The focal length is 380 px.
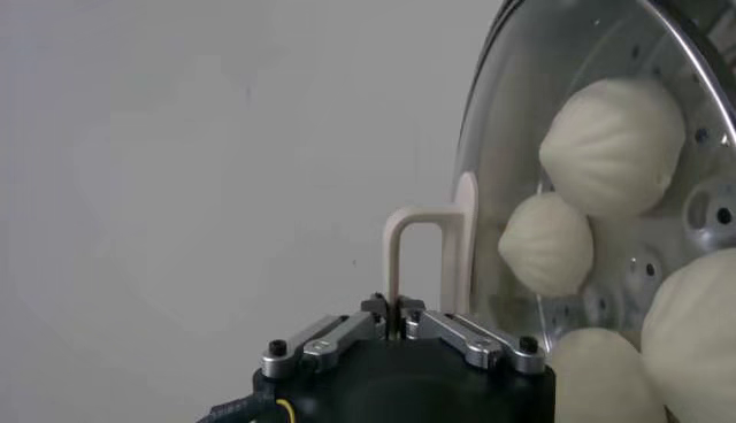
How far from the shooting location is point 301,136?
48.9 centimetres

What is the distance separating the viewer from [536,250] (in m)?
0.263

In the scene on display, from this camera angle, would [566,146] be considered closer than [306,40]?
Yes

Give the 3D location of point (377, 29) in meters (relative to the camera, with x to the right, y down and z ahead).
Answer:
(0.012, -0.237, 0.476)

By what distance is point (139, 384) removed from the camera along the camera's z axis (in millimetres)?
532

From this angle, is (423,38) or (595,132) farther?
(423,38)

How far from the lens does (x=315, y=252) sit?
509mm

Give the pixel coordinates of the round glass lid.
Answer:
[497,174]

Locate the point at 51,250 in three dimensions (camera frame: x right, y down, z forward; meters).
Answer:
(-0.426, 0.043, 0.505)

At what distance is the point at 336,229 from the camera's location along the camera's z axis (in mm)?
506

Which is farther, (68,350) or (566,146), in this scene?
(68,350)

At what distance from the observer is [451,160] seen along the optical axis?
1.641 ft

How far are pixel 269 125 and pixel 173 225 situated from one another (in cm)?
18.6

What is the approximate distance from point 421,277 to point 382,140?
0.192m

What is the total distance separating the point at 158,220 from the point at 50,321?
213 millimetres

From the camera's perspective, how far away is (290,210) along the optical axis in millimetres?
501

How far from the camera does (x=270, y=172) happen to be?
1.621 ft

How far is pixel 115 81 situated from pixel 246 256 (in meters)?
0.278
